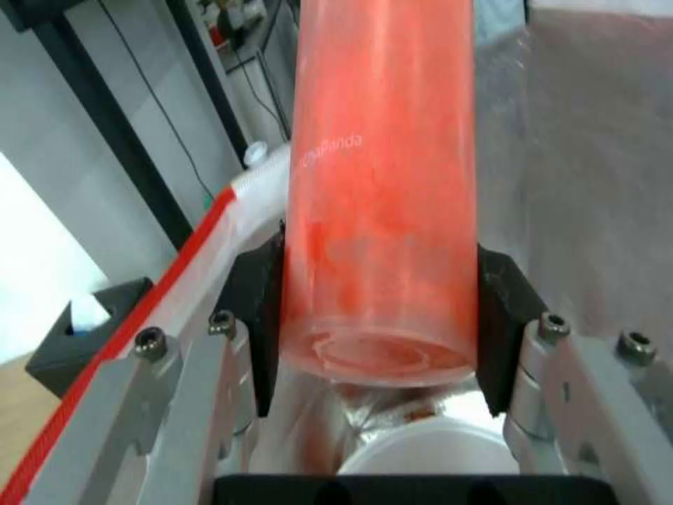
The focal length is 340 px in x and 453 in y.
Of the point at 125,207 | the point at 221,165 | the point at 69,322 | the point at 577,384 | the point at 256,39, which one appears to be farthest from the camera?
the point at 256,39

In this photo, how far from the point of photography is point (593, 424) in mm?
62

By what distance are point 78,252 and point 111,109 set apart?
0.737ft

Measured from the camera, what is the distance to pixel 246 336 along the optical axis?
81 mm

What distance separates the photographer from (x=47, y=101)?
643 mm

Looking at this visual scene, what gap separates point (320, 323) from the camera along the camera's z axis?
8.9 cm

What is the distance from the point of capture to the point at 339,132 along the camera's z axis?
96 millimetres

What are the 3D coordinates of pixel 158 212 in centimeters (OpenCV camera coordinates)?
(-41.2, -7.0, 78.1)

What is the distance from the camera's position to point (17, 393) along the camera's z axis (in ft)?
2.39

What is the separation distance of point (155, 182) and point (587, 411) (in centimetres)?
84.9

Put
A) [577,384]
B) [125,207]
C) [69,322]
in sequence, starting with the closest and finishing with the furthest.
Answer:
[577,384], [69,322], [125,207]

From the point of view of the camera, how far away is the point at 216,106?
124.8 centimetres

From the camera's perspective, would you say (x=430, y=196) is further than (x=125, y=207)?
No

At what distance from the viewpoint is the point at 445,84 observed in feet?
0.32

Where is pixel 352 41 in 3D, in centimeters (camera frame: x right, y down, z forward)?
(0.4, -4.6, 9.9)

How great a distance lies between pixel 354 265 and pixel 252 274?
31 mm

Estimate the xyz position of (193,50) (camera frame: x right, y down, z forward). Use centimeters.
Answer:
(-48.9, -51.5, 114.9)

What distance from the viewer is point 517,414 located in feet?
0.29

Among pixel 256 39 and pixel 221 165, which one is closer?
pixel 221 165

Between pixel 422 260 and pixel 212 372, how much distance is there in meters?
0.05

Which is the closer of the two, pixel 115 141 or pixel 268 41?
pixel 115 141
